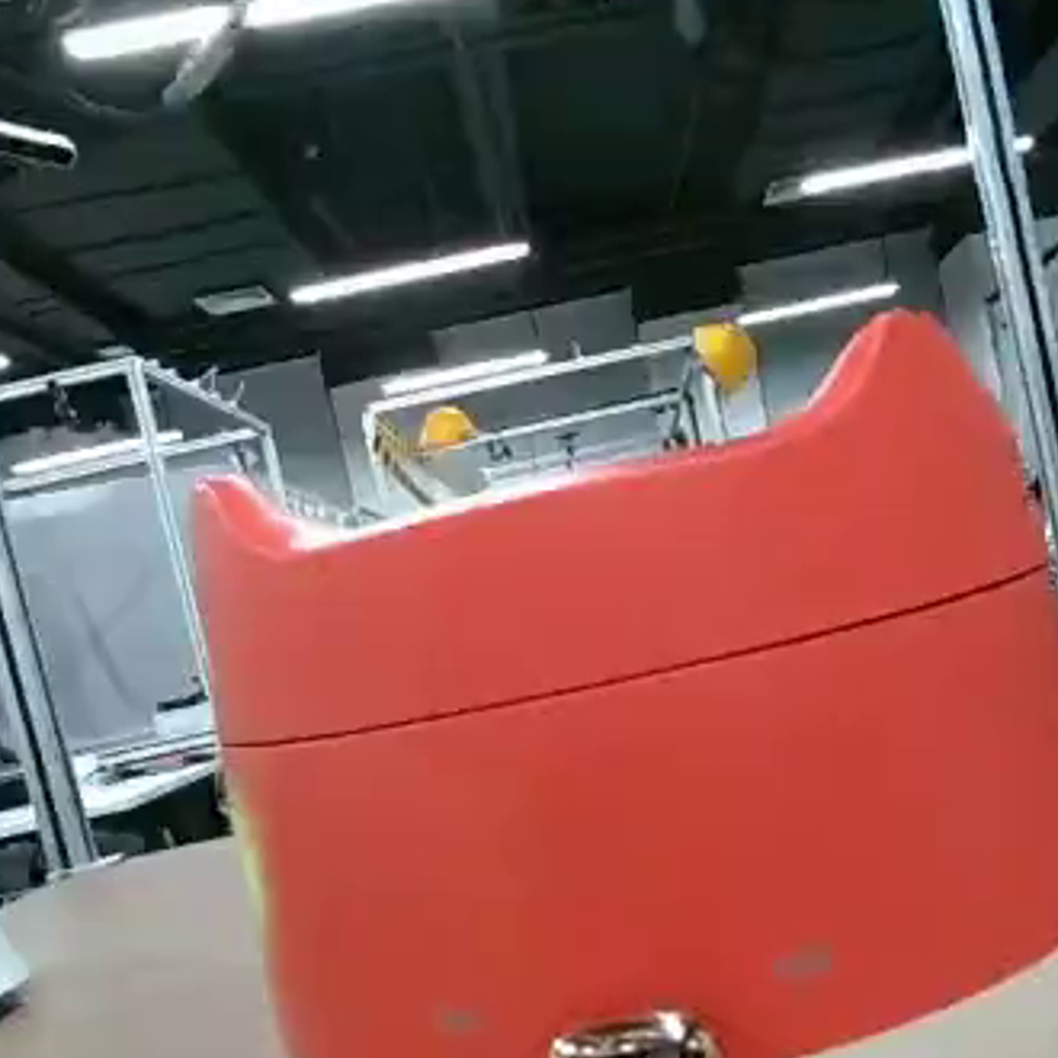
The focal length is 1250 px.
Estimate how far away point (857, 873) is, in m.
0.188
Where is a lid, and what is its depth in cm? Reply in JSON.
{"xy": [873, 504], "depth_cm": 18.8}
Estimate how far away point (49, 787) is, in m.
1.403
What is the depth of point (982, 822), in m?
0.197
